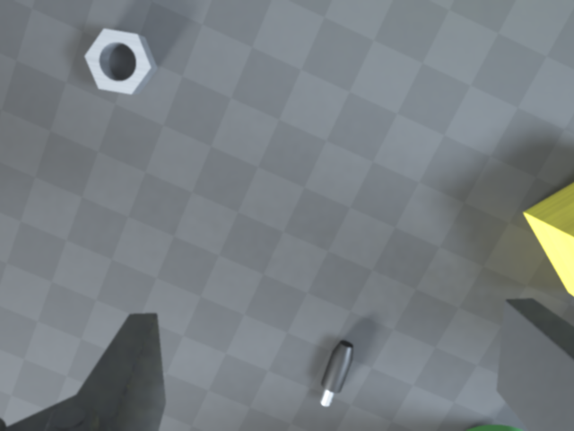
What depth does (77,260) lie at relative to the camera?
0.835 feet

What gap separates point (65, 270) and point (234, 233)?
91mm

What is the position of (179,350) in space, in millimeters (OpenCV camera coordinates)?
(-58, 73, 268)

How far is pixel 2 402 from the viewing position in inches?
10.77

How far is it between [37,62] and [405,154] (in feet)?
0.589

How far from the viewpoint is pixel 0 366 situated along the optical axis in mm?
268

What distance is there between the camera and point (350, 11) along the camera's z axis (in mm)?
229

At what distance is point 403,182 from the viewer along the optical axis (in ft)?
0.818

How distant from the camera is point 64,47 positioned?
0.750ft

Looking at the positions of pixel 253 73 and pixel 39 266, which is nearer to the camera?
pixel 253 73

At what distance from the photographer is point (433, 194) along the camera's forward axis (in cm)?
25.1

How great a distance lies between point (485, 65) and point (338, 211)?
0.094 metres

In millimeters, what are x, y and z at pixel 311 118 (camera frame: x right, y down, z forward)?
(12, -46, 240)

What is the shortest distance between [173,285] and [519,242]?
0.175 m

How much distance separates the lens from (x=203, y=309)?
0.263m
